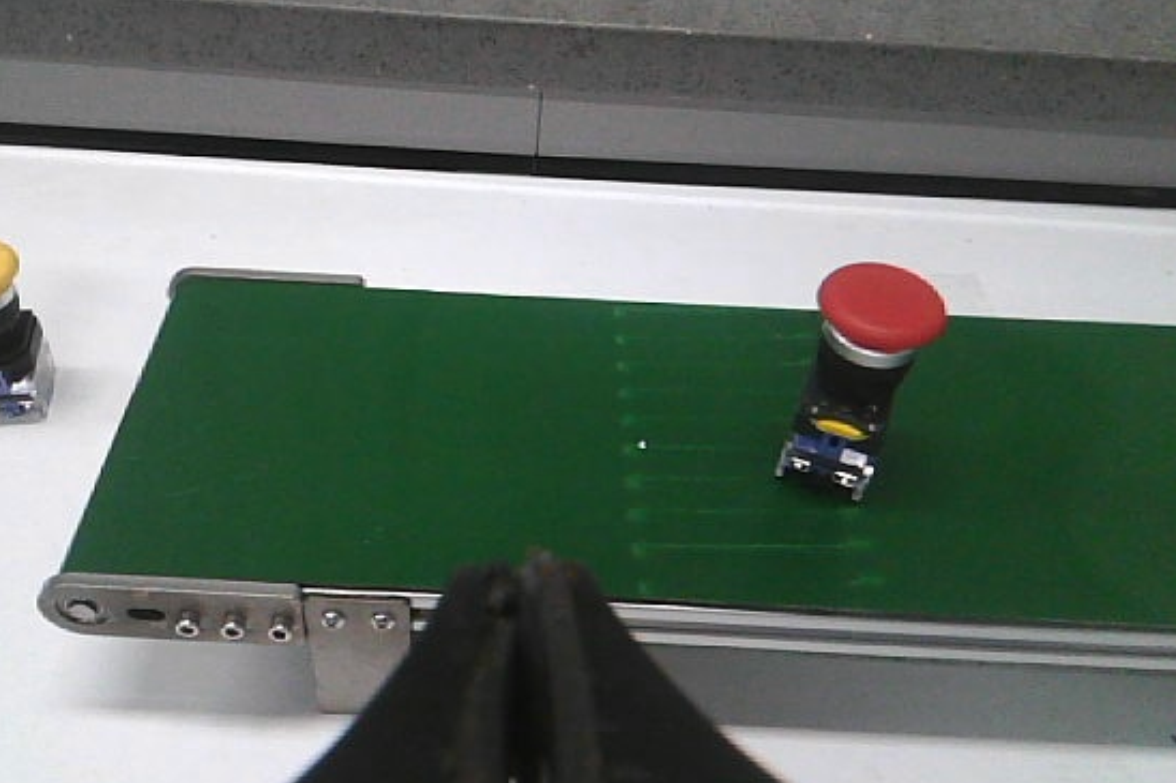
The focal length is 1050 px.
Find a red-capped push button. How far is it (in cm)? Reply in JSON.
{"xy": [887, 309], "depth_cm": 32.9}
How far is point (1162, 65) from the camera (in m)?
0.553
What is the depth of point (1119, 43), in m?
0.563
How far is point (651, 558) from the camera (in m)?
0.341
